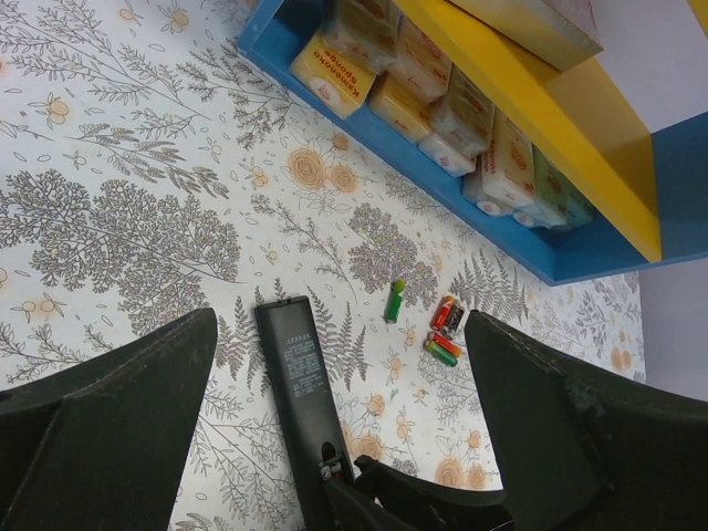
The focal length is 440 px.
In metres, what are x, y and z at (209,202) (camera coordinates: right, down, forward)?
(-0.103, -0.051, 0.329)

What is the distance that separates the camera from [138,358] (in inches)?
3.89

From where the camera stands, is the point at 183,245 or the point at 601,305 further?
the point at 601,305

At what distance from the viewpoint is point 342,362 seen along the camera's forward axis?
0.372m

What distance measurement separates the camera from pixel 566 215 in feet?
1.792

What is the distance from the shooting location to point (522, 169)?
49.6 centimetres

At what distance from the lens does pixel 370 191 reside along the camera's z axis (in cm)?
43.5

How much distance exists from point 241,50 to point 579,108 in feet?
1.111

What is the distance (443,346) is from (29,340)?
34.4cm

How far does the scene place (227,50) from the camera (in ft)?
1.206

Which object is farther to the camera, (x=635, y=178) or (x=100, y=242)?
(x=635, y=178)

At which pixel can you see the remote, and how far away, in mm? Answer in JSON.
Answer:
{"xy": [300, 378], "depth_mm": 327}

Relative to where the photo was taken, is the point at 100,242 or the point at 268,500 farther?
the point at 268,500

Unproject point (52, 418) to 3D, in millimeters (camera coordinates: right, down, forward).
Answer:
(-46, 24, 68)

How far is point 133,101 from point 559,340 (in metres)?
0.578

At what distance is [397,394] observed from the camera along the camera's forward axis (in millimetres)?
401

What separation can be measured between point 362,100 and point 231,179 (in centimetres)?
14.6

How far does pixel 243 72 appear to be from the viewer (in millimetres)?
373
